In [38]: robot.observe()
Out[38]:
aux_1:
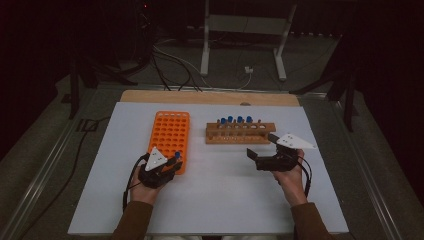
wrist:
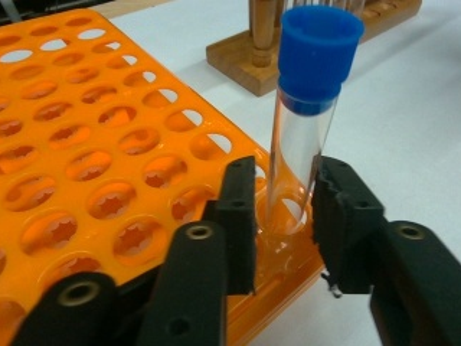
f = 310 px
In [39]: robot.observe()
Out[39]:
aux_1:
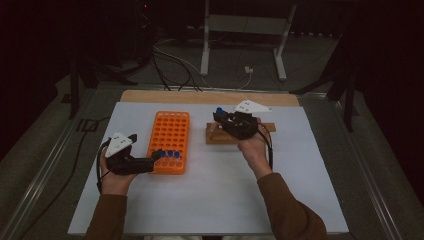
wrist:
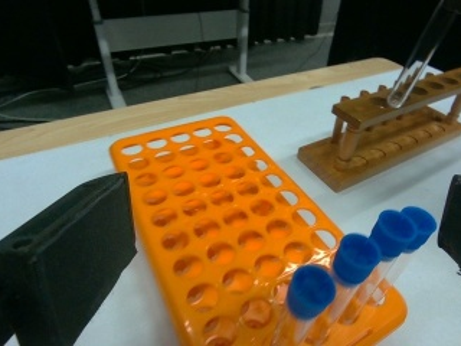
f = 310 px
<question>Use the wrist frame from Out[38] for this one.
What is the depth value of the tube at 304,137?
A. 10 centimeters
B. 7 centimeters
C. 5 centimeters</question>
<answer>B.</answer>
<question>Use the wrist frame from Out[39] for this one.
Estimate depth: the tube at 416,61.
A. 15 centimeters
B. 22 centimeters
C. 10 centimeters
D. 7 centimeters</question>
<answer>B.</answer>
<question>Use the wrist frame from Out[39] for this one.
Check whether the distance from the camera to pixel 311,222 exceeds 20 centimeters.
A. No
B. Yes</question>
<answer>B.</answer>
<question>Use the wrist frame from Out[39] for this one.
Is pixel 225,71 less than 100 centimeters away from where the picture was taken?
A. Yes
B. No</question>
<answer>B.</answer>
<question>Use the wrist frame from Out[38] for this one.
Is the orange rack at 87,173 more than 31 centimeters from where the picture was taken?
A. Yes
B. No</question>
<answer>B.</answer>
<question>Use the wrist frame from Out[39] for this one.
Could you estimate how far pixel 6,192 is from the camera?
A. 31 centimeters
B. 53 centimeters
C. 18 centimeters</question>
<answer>A.</answer>
